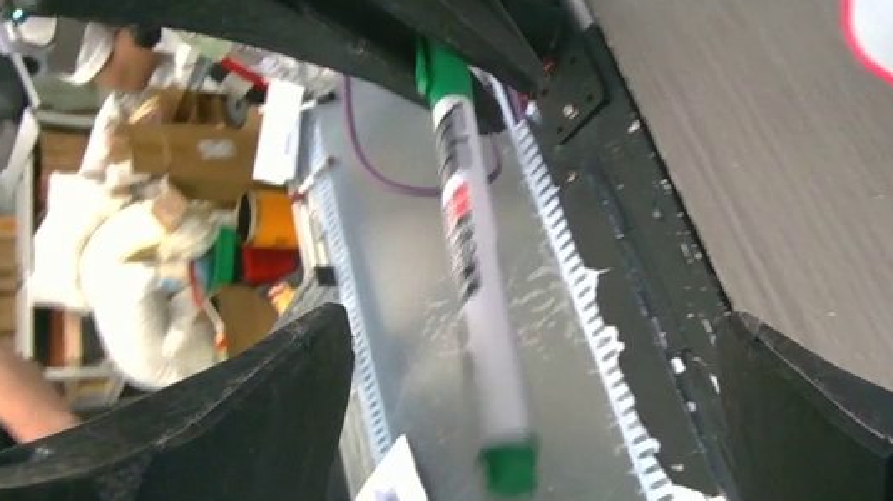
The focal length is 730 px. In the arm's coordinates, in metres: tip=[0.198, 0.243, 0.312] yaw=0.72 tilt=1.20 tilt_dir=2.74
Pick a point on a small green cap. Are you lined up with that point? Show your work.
Small green cap: at (510, 460)
Where the gripper would land, going straight down: (533, 321)
Gap right in the picture ≈ 0.013 m, after correcting for the viewing angle (in raw pixels, the point is left of the landing spot)
Gap up in the picture ≈ -0.025 m
Picture right, in the arm's axes = (cos(yaw), sin(yaw)) = (cos(0.72), sin(0.72)) = (0.752, 0.659)
Picture up, in the arm's axes = (-sin(yaw), cos(yaw)) = (-0.659, 0.752)
Move = gap right × picture right + gap up × picture up = 0.013 × (0.752, 0.659) + (-0.025) × (-0.659, 0.752) = (0.026, -0.010) m
Target = tip + move = (0.198, 0.243) + (0.026, -0.010) = (0.224, 0.233) m
Distance to move = √(0.026² + (-0.010)²) = 0.028 m
Lined up (within 0.02 m)? 0.028 ≥ 0.02, so no
